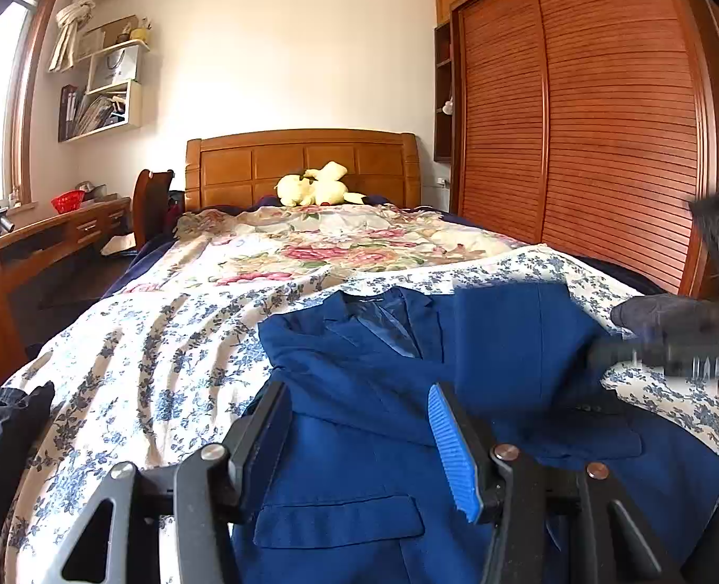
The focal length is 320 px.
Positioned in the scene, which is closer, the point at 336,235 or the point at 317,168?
the point at 336,235

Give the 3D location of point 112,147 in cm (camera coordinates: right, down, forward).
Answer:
(-158.0, -95.3, 147.0)

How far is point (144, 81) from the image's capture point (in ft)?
4.516

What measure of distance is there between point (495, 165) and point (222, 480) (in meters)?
1.650

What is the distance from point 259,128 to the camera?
1.735m

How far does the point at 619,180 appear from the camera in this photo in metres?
0.738

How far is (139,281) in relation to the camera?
2.609 feet

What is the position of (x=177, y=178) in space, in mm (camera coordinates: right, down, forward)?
(-1124, -713, 1691)

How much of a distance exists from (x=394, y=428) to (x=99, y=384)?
1.430ft

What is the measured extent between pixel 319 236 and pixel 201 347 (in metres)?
0.944

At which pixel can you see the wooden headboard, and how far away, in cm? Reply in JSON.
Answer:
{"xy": [302, 161], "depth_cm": 179.4}

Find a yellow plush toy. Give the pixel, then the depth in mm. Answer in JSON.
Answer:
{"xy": [313, 188], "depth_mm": 1691}

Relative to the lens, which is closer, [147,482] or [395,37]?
[147,482]

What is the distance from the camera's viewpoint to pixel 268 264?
93.2 centimetres

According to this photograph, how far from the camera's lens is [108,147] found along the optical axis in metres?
1.458

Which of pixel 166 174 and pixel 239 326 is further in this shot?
pixel 166 174

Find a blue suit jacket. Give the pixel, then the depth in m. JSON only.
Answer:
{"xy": [365, 483], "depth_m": 0.244}

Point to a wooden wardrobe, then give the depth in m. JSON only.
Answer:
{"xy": [602, 125], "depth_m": 0.741}

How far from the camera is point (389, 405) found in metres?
0.334

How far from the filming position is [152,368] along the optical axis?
0.408 m

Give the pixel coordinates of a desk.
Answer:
(23, 261)

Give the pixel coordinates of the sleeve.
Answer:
[513, 351]

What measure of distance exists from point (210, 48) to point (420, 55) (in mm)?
1388
